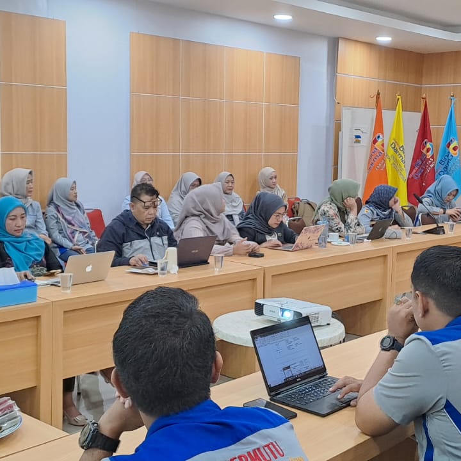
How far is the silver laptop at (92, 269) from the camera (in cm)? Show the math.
Edge pixels: (64, 271), (111, 265)
Physical size parallel to the image plane ≈ 25.3 cm
Size in pixels = sqrt((111 - 64)^2 + (271 - 265)^2) = 47 px
Focal length ≈ 710 px
Distance = focal length * physical size / size in pixels = 710 * 25.3 / 47 = 382.2 cm
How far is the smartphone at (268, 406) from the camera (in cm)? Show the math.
Edge pixels: (246, 401), (297, 417)
Physical size parallel to the image plane ≈ 15.9 cm
Size in pixels = sqrt((297 - 246)^2 + (417 - 401)^2) = 53 px
Distance = focal length * physical size / size in pixels = 710 * 15.9 / 53 = 213.0 cm
